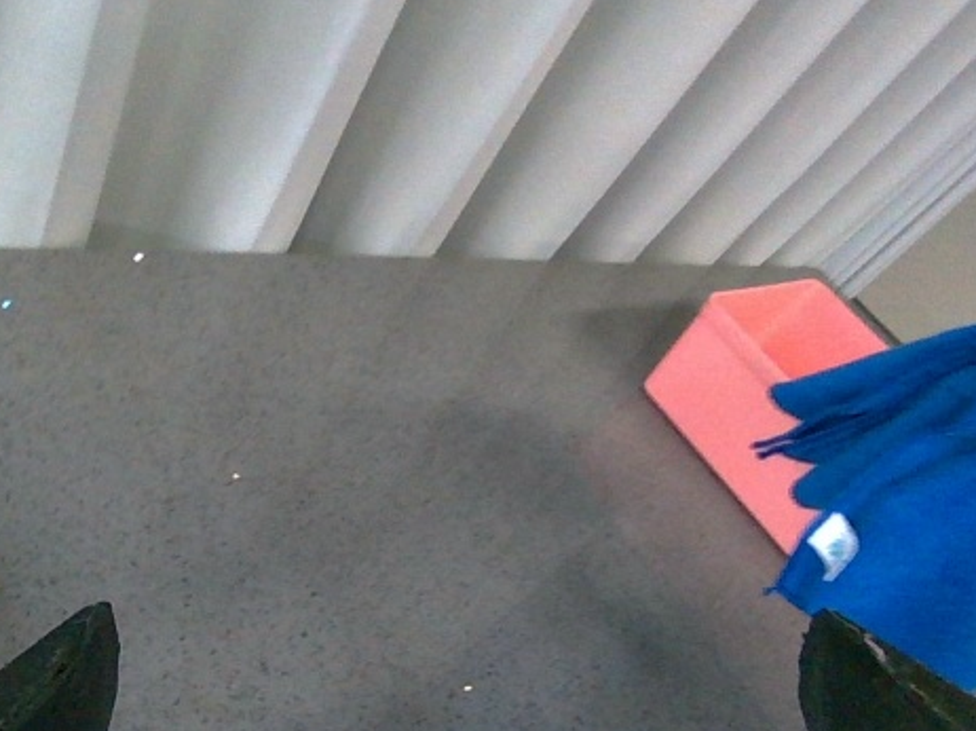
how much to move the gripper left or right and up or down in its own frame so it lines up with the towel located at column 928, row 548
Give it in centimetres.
Right: 22 centimetres; down: 14 centimetres.
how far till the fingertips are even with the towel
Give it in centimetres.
~21 centimetres.
